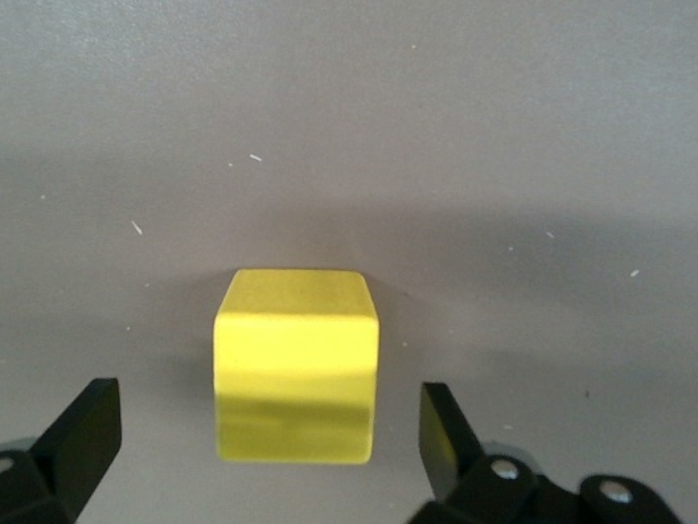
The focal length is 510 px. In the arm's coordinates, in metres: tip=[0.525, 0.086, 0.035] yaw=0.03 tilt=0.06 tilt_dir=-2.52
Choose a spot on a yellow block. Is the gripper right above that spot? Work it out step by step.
Yellow block: pixel (295, 331)
Going straight down, the gripper lands at: (275, 394)
Error right in the picture ≈ 0.008 m
Error up in the picture ≈ 0.023 m
Picture right, in the arm's axes = (cos(yaw), sin(yaw)) = (cos(0.03), sin(0.03)) = (1.000, 0.030)
Picture up, in the arm's axes = (-sin(yaw), cos(yaw)) = (-0.030, 1.000)
Move = error right × picture right + error up × picture up = 0.008 × (1.000, 0.030) + 0.023 × (-0.030, 1.000) = (0.007, 0.023) m
New position = tip + move = (0.525, 0.086) + (0.007, 0.023) = (0.532, 0.109) m
Length of the move = √(0.007² + 0.023²) = 0.024 m
Lined up (within 0.02 m)? 0.024 ≥ 0.02, so no
